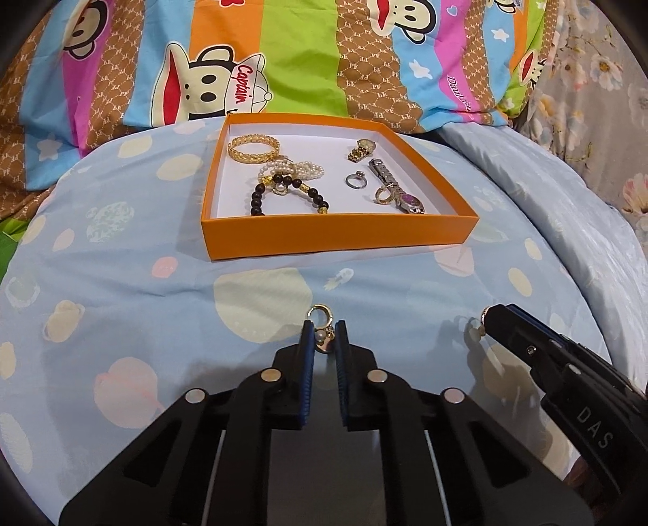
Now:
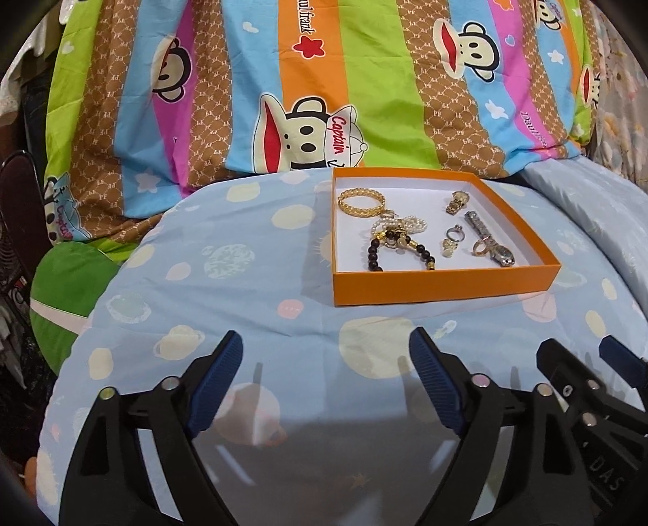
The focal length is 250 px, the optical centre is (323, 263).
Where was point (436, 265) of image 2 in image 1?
[329, 210]
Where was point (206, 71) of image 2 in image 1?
[120, 24]
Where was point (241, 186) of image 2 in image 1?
[134, 141]
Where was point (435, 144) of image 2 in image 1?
[346, 95]
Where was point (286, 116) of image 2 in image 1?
[190, 65]
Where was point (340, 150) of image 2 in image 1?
[242, 99]
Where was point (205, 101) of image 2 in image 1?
[113, 55]
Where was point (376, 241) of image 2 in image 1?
[261, 186]
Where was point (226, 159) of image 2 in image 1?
[124, 114]
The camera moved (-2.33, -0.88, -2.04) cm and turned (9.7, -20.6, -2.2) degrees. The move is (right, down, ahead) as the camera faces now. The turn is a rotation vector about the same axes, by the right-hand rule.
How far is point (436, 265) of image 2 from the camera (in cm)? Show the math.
Same point in image 1: (329, 210)
Lens distortion: too large to triangulate
Depth by eye ≈ 20.5 cm
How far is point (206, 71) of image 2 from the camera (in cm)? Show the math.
Same point in image 1: (120, 24)
Lens distortion: too large to triangulate
Depth by eye ≈ 40.9 cm
